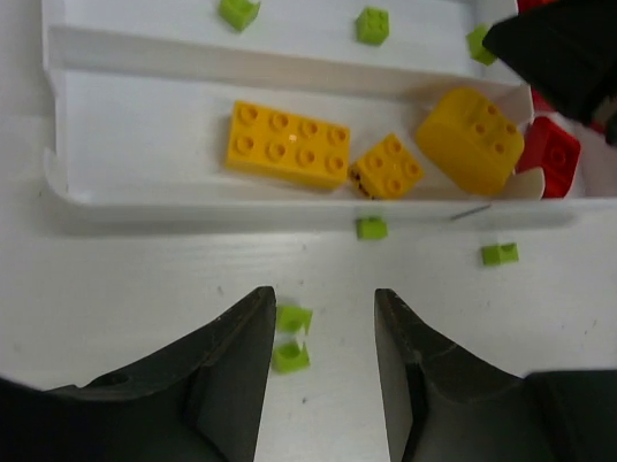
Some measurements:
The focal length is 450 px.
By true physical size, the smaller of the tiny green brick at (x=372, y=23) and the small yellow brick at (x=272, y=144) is the tiny green brick.
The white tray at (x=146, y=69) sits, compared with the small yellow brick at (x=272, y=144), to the left in the photo.
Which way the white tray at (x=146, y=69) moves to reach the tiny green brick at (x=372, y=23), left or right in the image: right.
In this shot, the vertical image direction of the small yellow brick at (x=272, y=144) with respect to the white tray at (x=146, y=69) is down.
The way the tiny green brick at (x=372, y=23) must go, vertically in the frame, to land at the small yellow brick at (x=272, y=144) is down.
